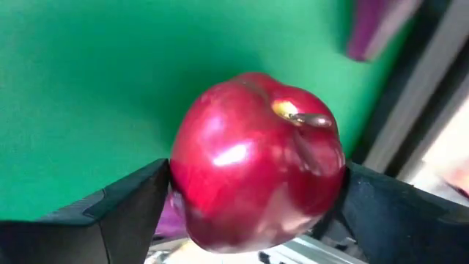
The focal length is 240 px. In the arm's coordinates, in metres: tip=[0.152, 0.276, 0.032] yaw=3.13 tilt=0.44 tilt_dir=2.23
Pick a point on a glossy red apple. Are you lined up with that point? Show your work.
Glossy red apple: at (256, 161)
Spot straight below the gripper: (257, 172)
Error right in the image ≈ -0.009 m
Error up in the image ≈ 0.028 m
Image right, in the arm's axes = (cos(yaw), sin(yaw)) = (cos(3.13), sin(3.13)) = (-1.000, 0.012)
Image up, in the arm's axes = (-sin(yaw), cos(yaw)) = (-0.012, -1.000)
Move = error right · image right + error up · image up = -0.009 · (-1.000, 0.012) + 0.028 · (-0.012, -1.000) = (0.009, -0.028) m
New position = tip + move = (0.152, 0.276) + (0.009, -0.028) = (0.161, 0.248) m
Length of the move = √(0.009² + (-0.028)²) = 0.029 m
Lined up (within 0.02 m)? 0.029 ≥ 0.02, so no
